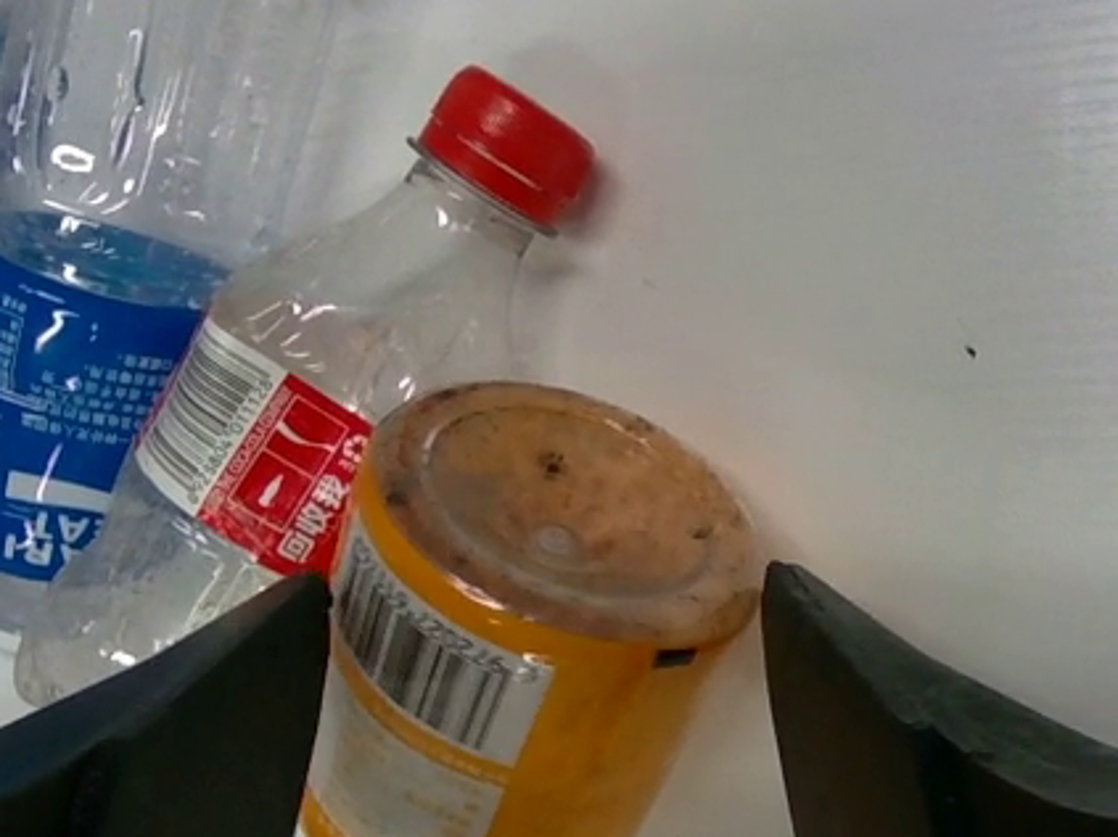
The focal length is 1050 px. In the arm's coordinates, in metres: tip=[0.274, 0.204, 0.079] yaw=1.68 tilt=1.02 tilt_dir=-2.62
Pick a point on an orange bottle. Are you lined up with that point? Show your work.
Orange bottle: at (551, 566)
Spot straight below the gripper: (544, 596)
Gap right in the picture ≈ 0.007 m
Gap up in the picture ≈ 0.005 m
Picture right, in the arm's axes = (cos(yaw), sin(yaw)) = (cos(1.68), sin(1.68)) = (-0.109, 0.994)
Picture up, in the arm's axes = (-sin(yaw), cos(yaw)) = (-0.994, -0.109)
Move = gap right × picture right + gap up × picture up = 0.007 × (-0.109, 0.994) + 0.005 × (-0.994, -0.109) = (-0.006, 0.006) m
Goal = tip + move = (0.274, 0.204) + (-0.006, 0.006) = (0.268, 0.210) m
Distance to move = √((-0.006)² + 0.006²) = 0.008 m
Lined up (within 0.02 m)? 0.008 < 0.02, so yes
